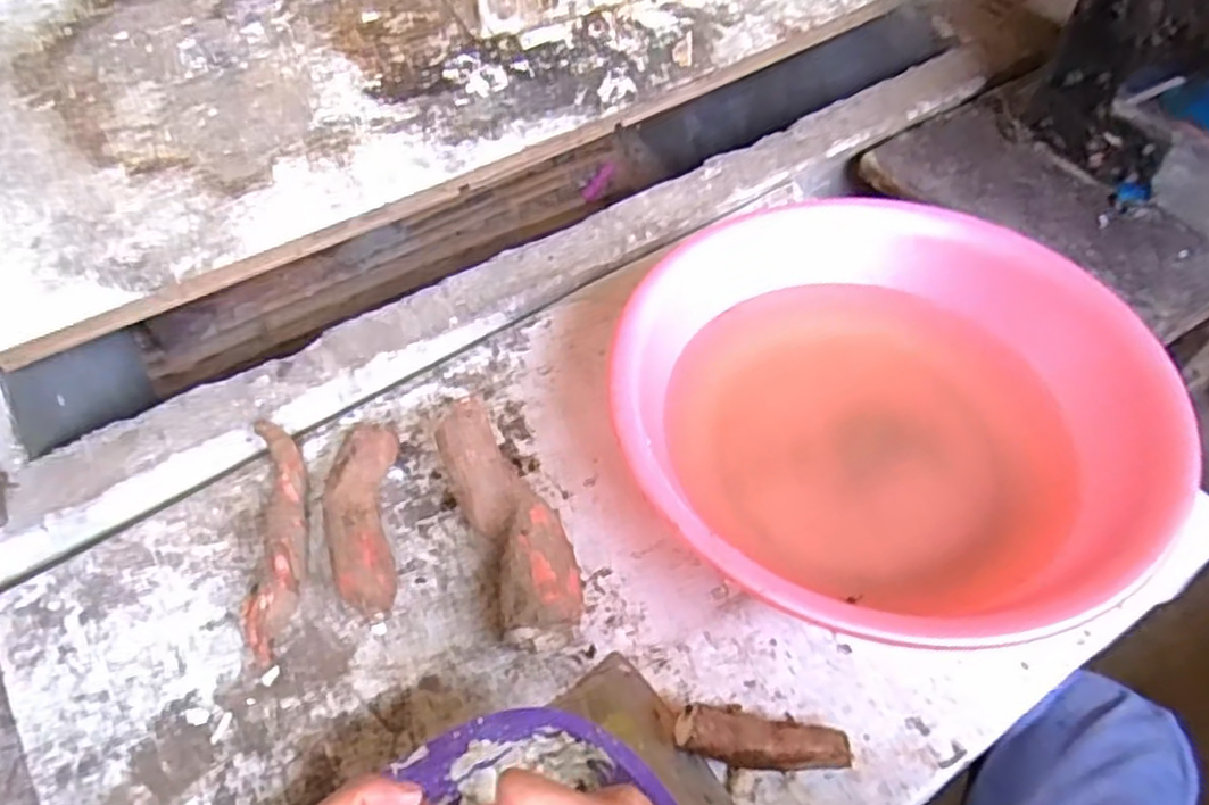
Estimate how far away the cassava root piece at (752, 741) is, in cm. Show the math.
Edge pixels: (674, 723), (851, 763)
Physical size ≈ 12.6 cm
Size in the image = √((851 − 674)² + (763 − 723)²) = 181 px
Focal length ≈ 800 px
Depth = focal length × physical size / size in the image = 800 × 12.6 / 181 = 55.7 cm
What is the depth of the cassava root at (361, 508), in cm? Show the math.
Edge pixels: (363, 424), (360, 613)
Physical size ≈ 15.8 cm
Size in the image = √((363 − 360)² + (613 − 424)²) = 189 px
Depth = focal length × physical size / size in the image = 800 × 15.8 / 189 = 66.9 cm
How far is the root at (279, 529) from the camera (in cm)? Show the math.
Edge pixels: (282, 428), (263, 669)
Physical size ≈ 20.2 cm
Size in the image = √((282 − 263)² + (669 − 428)²) = 242 px
Depth = focal length × physical size / size in the image = 800 × 20.2 / 242 = 66.8 cm
